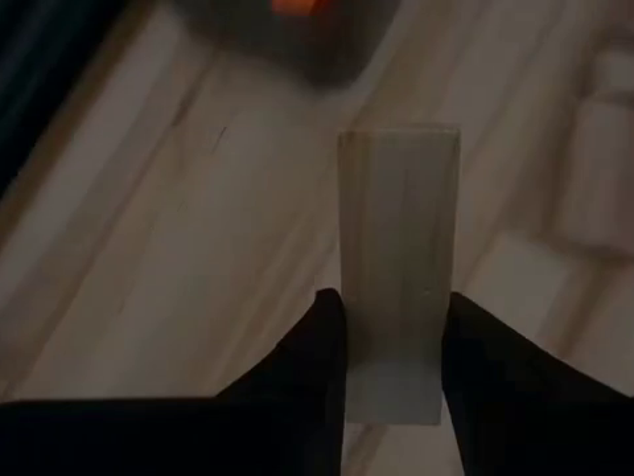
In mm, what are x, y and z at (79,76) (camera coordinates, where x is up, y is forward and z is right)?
(94, 262, -137)

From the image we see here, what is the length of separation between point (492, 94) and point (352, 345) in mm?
187

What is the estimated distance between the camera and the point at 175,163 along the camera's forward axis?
0.812 feet

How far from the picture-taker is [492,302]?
213 millimetres

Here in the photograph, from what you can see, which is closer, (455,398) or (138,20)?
(455,398)

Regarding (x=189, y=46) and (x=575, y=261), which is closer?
(x=575, y=261)

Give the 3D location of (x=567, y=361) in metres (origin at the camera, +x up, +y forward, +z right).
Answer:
(-0.063, 0.204, 0.127)

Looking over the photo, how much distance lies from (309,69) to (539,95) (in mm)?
128

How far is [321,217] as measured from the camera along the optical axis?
0.231m

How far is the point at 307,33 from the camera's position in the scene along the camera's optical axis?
0.803 ft

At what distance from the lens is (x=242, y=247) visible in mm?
236

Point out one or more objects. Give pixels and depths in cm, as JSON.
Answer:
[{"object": "plain tan wooden block", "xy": [395, 226], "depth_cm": 9.0}]

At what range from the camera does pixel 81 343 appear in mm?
243

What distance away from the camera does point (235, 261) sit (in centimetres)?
23.5

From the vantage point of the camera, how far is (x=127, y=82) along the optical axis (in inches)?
10.16

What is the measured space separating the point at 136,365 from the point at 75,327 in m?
0.041

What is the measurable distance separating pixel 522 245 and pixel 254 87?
6.71 inches

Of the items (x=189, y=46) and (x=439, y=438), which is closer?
(x=439, y=438)
